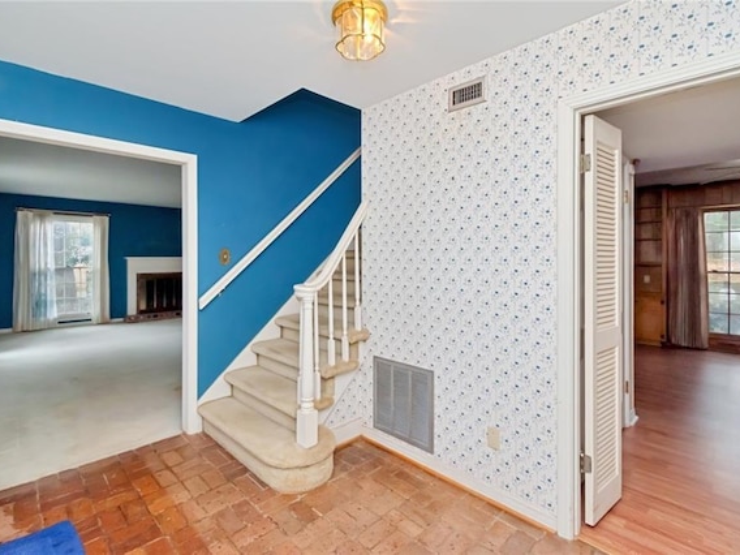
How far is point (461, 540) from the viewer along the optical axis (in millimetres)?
1868

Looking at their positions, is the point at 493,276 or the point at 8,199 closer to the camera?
the point at 493,276

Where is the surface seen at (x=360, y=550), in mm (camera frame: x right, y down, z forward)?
(-46, 1257, 1788)

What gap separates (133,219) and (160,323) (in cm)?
233

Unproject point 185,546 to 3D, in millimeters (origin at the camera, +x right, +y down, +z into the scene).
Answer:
(-857, 1250, 1783)

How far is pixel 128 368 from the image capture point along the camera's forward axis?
15.0ft

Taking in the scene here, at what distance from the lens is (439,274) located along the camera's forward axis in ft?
7.96

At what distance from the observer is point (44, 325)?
23.2 ft

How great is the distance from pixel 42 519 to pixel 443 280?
250cm

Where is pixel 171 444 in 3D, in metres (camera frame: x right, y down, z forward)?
(-1.43, 1.20, 2.75)

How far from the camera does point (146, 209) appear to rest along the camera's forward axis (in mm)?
8315

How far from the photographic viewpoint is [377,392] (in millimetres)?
2852

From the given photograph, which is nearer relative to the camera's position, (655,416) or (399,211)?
(399,211)

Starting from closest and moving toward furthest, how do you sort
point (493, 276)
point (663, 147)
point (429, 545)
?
1. point (429, 545)
2. point (493, 276)
3. point (663, 147)

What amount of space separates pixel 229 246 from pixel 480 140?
2.07m

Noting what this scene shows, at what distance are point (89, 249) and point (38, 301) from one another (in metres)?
1.29

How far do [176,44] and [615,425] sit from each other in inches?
123

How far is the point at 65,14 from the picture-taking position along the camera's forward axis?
5.69 ft

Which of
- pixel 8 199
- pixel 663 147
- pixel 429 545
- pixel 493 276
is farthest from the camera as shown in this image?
pixel 8 199

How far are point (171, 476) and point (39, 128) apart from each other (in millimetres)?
2219

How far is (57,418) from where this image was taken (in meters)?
3.13

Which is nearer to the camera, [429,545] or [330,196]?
[429,545]

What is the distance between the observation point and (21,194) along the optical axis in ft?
22.5
